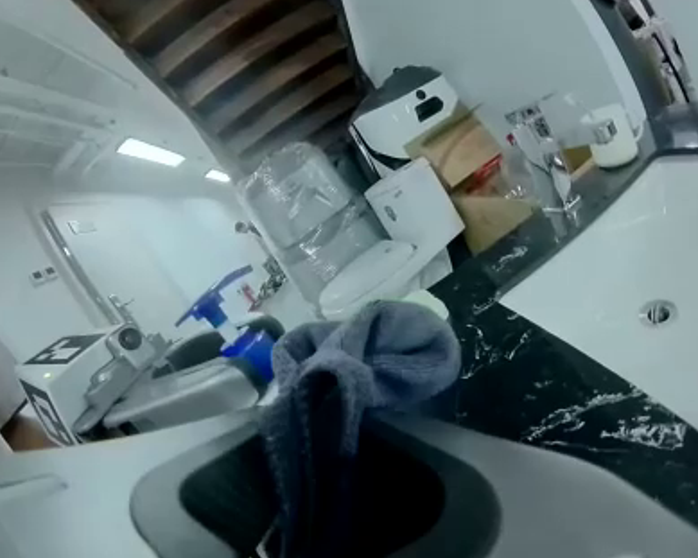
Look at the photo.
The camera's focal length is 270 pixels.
### Need depth of point <237, 40> from the camera. Measure in metres.
Point <237, 40> appears at a camera distance of 1.26 m.

### Estimate depth: point <300, 115>. Measure in metres.
Point <300, 115> lies at roughly 2.05 m from the camera.

### Tell me how far into the scene point <413, 117> sits, measured from the camera. Measure in metres.
The camera's distance to point <413, 117> comes out to 1.15 m.

### Which of these is closer to the viewer: point <280, 300> or point <361, 106>?
Looking at point <280, 300> and point <361, 106>, what sits nearer the lens is point <361, 106>.

### Point <182, 214> — depth, in metres?
Point <182, 214> lies at roughly 3.39 m from the camera.

